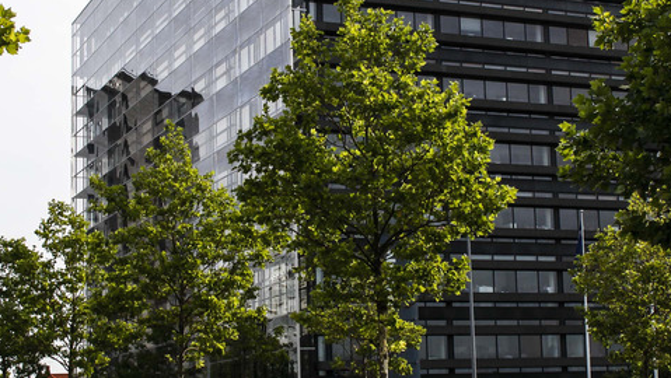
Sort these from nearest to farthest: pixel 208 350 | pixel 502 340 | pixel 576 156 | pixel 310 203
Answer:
pixel 576 156
pixel 310 203
pixel 208 350
pixel 502 340

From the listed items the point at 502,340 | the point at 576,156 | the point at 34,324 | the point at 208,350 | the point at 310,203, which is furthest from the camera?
the point at 502,340

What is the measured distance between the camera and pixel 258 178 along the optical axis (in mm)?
25604

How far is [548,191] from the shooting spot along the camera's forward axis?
70.2m

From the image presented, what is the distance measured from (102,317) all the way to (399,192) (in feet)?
69.6

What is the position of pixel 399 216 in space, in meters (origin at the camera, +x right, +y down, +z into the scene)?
(1.44, 0.61, 24.76)

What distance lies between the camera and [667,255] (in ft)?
117

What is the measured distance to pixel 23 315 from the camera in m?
46.8

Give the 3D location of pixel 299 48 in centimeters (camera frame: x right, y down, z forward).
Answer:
(-83, -327, 2610)

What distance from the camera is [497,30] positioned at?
71046 millimetres

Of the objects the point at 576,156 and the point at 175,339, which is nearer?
the point at 576,156

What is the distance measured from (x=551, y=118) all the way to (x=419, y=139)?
1917 inches

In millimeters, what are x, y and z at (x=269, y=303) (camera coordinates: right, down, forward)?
(-3663, 6405, 62720)

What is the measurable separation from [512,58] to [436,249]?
48.2 meters

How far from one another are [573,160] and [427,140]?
11.4m

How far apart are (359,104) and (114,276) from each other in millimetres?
15694

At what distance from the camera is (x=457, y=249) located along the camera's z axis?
2394 inches

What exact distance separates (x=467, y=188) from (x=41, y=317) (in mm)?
27829

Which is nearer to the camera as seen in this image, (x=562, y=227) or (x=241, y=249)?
(x=241, y=249)

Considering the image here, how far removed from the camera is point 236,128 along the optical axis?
215ft

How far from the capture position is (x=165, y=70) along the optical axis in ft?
256

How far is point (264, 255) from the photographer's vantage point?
1421 inches

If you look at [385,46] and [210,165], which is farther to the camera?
[210,165]
